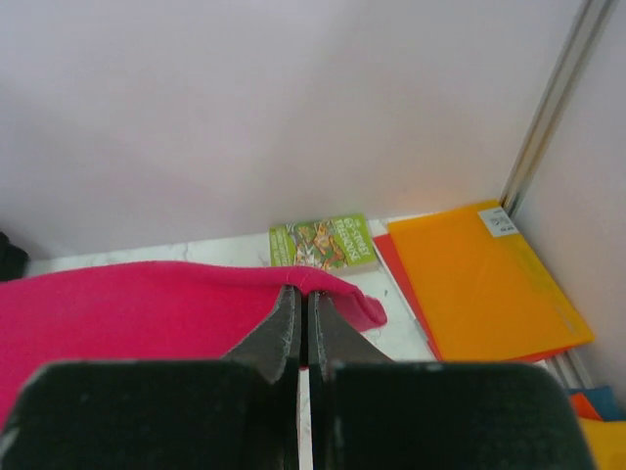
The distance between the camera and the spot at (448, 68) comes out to 0.56 meters.
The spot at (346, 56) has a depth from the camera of 0.53 meters.
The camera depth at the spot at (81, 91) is 0.54 meters.
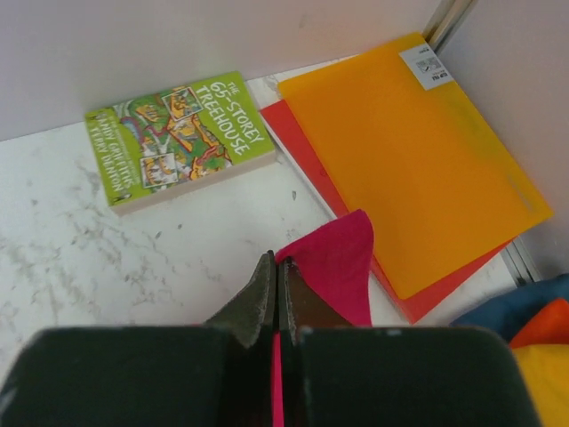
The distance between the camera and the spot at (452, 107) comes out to 0.47 meters.
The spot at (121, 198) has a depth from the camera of 0.38 meters.
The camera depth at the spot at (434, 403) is 0.03 meters.
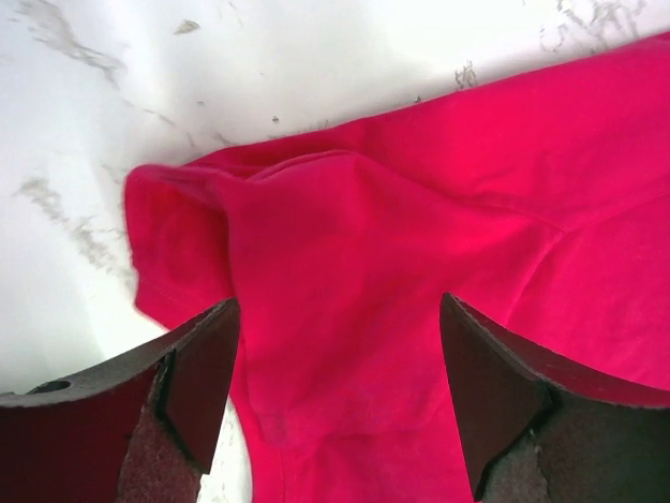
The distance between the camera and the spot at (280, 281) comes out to 0.23 meters.
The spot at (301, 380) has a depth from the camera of 0.24 meters.
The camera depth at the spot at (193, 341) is 0.10 meters.
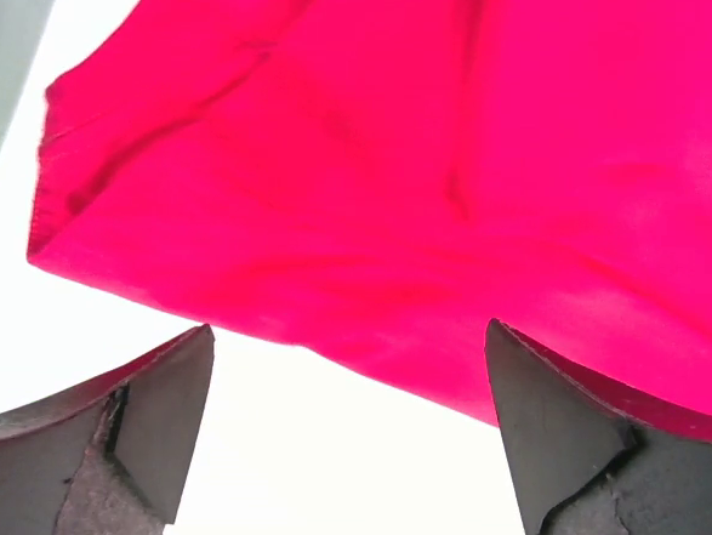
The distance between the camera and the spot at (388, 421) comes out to 0.26 meters.
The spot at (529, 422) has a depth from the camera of 0.11 meters.
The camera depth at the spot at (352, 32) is 0.19 meters.
